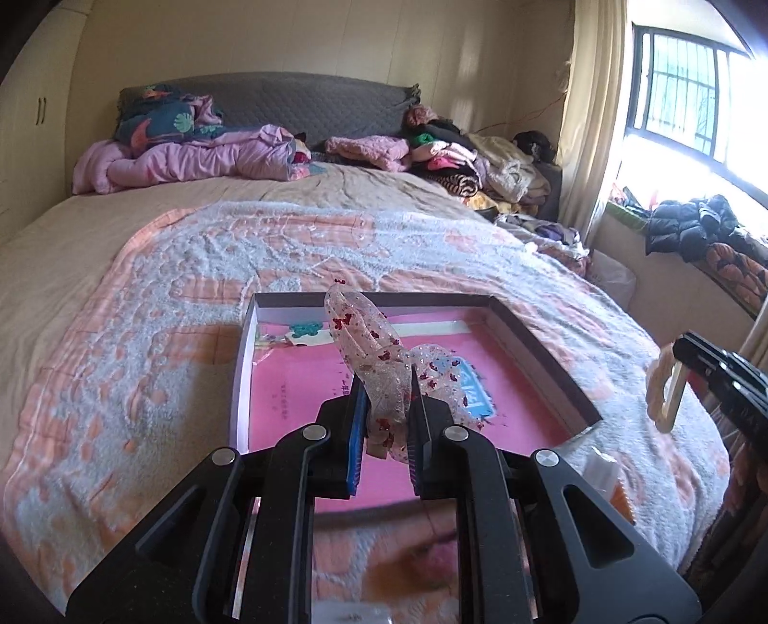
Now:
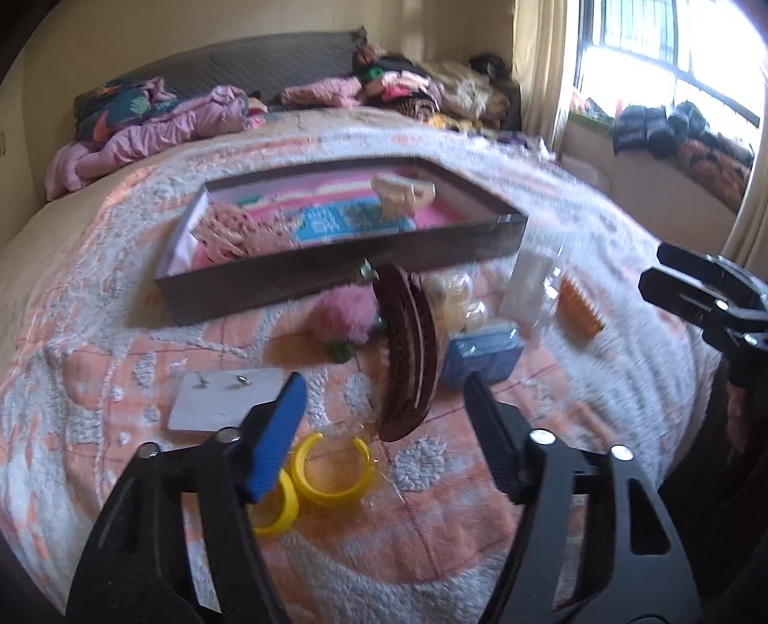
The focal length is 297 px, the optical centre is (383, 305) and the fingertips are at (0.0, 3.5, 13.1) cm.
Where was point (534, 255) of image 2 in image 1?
[601, 460]
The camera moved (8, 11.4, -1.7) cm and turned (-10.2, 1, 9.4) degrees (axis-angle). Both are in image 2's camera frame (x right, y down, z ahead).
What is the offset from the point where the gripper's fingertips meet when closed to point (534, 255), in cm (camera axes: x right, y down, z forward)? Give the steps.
In image 1: (601, 460)
Lens distortion: too large to triangulate
Estimated depth: about 22.0 cm
Right of the camera: about 12.5 cm
Down from the camera: about -4.2 cm
Offset = (right, down, depth) - fingertips = (12.5, -4.2, 22.0) - (0.0, 3.5, 13.1) = (12.5, -7.7, 8.9) cm
Would the fingertips close on that exact spot? no
